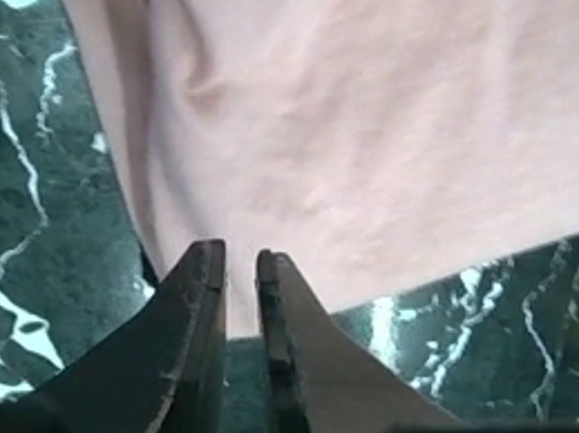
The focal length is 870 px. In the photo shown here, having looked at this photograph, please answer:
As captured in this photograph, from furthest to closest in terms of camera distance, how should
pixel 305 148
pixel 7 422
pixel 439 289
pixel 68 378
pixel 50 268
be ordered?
1. pixel 439 289
2. pixel 50 268
3. pixel 305 148
4. pixel 68 378
5. pixel 7 422

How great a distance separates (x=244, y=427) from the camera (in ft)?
1.083

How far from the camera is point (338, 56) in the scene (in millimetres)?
213

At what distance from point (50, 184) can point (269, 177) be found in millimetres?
60

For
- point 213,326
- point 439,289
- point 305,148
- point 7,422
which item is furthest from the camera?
point 439,289

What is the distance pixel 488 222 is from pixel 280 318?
155 mm

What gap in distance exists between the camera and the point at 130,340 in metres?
0.099

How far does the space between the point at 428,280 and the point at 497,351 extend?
12.1 cm

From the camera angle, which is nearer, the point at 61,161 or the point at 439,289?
the point at 61,161

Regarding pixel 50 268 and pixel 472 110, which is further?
pixel 50 268

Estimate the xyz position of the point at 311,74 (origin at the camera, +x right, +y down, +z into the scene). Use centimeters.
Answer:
(0.5, -3.5, 21.2)

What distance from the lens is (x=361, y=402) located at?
0.274 ft

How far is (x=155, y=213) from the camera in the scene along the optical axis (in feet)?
0.748

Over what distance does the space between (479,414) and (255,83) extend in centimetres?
24.3

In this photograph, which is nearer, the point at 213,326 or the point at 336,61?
the point at 213,326

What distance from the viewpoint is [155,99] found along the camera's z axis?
0.200 m

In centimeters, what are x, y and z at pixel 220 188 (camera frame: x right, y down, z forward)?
(-1.7, -0.7, 21.4)

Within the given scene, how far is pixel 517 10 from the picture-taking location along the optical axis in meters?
0.212

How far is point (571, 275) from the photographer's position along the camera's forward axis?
1.175ft

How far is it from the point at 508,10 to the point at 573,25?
0.019 meters

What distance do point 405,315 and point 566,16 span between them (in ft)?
0.475

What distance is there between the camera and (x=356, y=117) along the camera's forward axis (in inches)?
8.86

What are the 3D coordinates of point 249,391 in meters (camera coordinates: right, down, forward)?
(-0.015, 0.063, 0.319)
